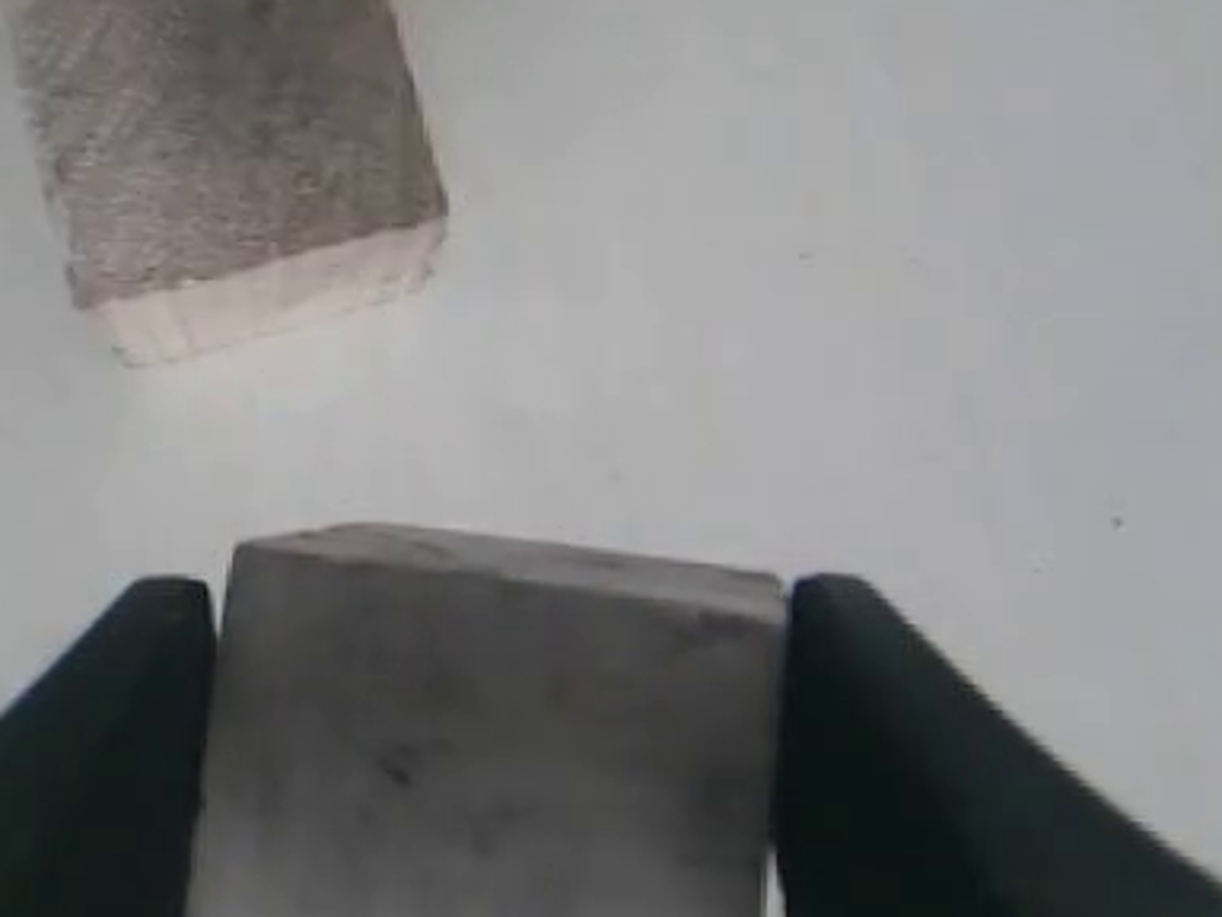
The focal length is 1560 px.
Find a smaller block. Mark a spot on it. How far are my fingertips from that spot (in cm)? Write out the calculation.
Where the fingertips would meet: at (481, 673), depth ~ 12.0 cm
Smaller block: at (214, 71), depth ~ 20.4 cm
Ahead = object depth - fingertip depth = 20.4 - 12.0 = 8.4 cm
Right of the fingertips ~ -3.5 cm
Down from the fingertips ~ -5.6 cm
Total distance = sqrt(ahead**2 + right**2 + down**2) = sqrt(8.4**2 + (-3.5)**2 + (-5.6)**2) = 10.7 cm
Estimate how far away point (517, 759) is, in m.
0.10
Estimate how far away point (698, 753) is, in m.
0.10
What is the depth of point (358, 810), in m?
0.11
